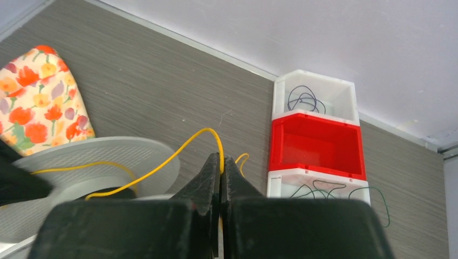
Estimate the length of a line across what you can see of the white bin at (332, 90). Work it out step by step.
True size ≈ 18.4 cm
Opposite edges: (274, 93), (355, 99)
Size in pixels = √((355 − 274)² + (99 − 93)²) = 81 px
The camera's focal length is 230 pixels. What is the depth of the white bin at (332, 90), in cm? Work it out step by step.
Distance = focal length × true size / size in pixels = 230 × 18.4 / 81 = 52.2 cm
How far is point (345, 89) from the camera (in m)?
0.557
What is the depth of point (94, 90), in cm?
52.2
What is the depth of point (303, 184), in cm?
48.1
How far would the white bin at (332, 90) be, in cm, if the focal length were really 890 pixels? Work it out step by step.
Distance = focal length × true size / size in pixels = 890 × 18.4 / 81 = 202.2 cm
